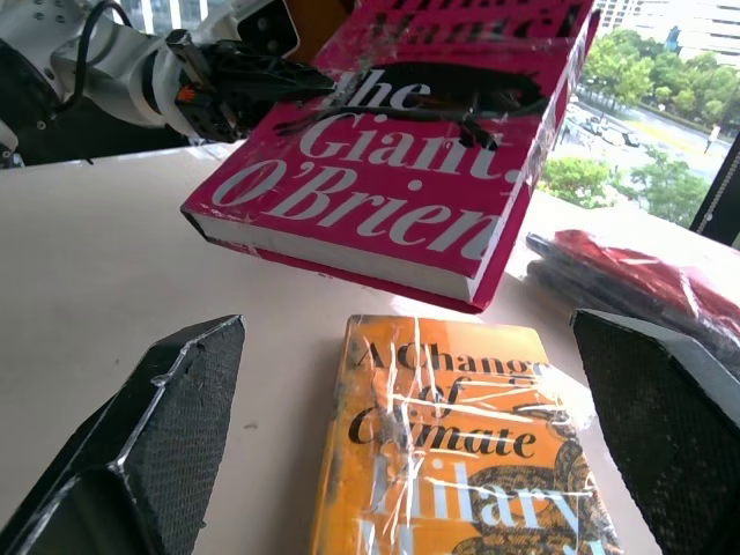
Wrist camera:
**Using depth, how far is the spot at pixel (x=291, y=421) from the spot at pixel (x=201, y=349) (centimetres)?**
About 23.8 centimetres

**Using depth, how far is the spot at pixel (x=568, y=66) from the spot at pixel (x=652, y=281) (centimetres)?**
About 22.1 centimetres

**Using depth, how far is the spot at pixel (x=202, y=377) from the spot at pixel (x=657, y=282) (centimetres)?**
About 36.9 centimetres

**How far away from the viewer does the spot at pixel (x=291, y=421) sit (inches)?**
About 11.9 inches

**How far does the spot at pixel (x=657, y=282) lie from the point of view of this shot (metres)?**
About 0.347 metres

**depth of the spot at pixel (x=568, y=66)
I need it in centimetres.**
About 20.0 centimetres

